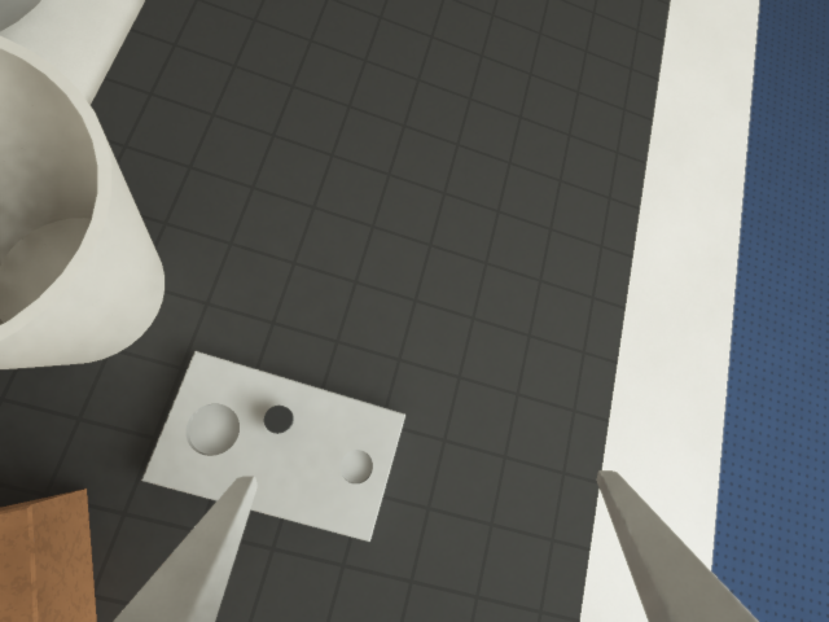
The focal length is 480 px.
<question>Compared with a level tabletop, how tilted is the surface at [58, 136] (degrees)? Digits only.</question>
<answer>81</answer>
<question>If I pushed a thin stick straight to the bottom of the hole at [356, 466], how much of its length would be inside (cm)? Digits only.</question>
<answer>0.3</answer>
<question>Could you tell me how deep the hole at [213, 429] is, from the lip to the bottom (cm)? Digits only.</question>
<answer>0.5</answer>
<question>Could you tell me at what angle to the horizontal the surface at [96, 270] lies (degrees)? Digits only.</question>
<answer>81</answer>
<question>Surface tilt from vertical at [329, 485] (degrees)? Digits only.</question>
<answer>90</answer>
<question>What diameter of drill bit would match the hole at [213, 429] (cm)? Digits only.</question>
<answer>1.9</answer>
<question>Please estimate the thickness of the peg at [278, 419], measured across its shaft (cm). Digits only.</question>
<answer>1.0</answer>
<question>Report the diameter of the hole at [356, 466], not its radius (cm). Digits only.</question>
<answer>1.2</answer>
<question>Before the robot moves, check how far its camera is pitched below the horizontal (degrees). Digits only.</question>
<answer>73</answer>
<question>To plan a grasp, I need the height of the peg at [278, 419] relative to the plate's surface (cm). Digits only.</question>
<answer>0.8</answer>
